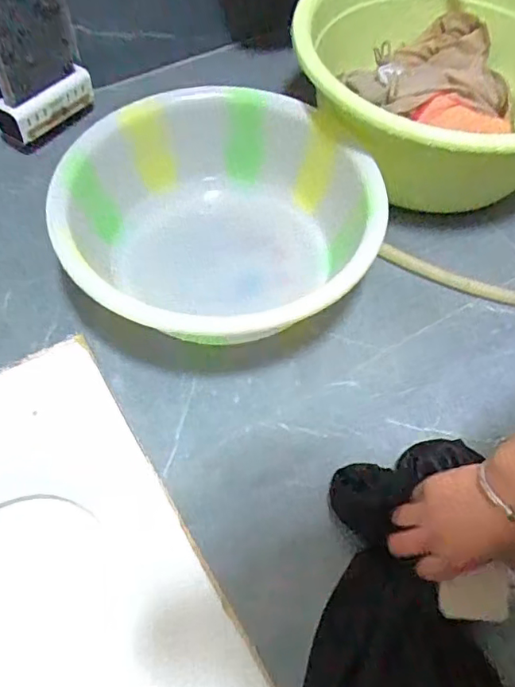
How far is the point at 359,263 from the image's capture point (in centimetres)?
57.0

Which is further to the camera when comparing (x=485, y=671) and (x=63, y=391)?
(x=63, y=391)

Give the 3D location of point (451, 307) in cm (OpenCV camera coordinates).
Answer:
(23.6, -4.3, 68.8)

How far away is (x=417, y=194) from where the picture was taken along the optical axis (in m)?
0.75

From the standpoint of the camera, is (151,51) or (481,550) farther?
(151,51)

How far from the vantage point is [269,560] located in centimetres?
52.8

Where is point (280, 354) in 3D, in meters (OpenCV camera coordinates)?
(0.027, 0.013, 0.645)

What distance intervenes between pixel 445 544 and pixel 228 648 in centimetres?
20.8

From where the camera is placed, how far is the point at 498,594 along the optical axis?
0.48 meters

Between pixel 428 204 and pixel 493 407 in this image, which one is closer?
pixel 493 407

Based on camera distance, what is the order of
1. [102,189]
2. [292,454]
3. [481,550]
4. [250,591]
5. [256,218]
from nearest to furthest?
[481,550], [250,591], [292,454], [102,189], [256,218]

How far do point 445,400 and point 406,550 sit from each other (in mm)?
193

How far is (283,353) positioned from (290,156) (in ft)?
0.93

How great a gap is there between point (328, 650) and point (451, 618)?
110 millimetres

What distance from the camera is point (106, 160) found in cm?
68.2

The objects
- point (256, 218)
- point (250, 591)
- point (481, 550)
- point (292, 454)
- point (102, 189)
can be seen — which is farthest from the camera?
point (256, 218)

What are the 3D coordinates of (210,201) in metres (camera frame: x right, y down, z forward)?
(-0.061, -0.185, 0.754)

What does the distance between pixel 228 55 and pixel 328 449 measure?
2.220 feet

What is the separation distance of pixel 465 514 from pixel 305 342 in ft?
0.88

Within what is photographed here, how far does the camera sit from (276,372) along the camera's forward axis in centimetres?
63.5

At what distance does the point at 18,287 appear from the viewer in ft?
2.25

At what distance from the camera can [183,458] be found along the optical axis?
0.58 metres

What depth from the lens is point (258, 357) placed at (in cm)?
64.0
